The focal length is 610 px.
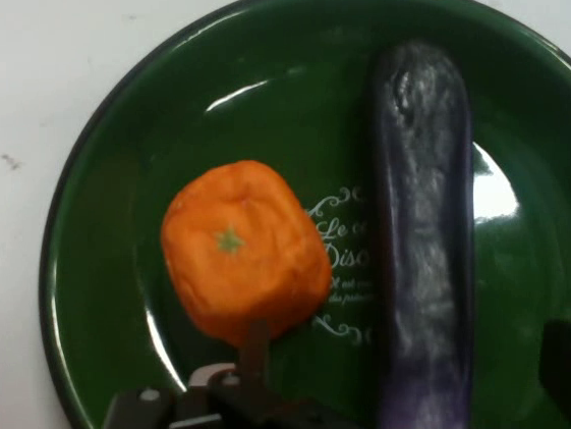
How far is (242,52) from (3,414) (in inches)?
6.74

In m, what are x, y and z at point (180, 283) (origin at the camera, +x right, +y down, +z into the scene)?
(-0.035, 0.023, 0.204)

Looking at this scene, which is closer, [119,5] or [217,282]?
[217,282]

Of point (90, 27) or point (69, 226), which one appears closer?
point (69, 226)

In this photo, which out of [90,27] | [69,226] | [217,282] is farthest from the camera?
[90,27]

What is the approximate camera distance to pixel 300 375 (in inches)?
9.21

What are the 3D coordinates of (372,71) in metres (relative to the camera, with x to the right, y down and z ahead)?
(0.034, -0.056, 0.243)

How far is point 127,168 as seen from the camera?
0.248 meters

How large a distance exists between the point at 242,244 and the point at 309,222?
27mm

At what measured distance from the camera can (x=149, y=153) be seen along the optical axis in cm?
25.3

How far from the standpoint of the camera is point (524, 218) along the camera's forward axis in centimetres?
24.6

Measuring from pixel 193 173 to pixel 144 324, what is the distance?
65 millimetres

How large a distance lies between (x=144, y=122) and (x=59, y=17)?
0.284 feet

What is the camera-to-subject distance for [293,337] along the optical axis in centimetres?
23.9

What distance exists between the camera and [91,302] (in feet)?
0.750

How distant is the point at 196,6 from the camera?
29.2 centimetres

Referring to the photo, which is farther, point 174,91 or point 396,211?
point 174,91

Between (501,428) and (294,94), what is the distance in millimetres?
157

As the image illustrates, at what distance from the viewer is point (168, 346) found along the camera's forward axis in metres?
0.238

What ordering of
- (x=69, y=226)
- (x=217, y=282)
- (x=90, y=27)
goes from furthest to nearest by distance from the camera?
(x=90, y=27) → (x=69, y=226) → (x=217, y=282)

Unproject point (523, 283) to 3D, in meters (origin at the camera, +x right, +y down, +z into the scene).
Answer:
(0.093, 0.027, 0.239)

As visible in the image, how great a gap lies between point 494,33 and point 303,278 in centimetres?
12.4

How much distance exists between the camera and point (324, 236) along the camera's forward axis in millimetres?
250
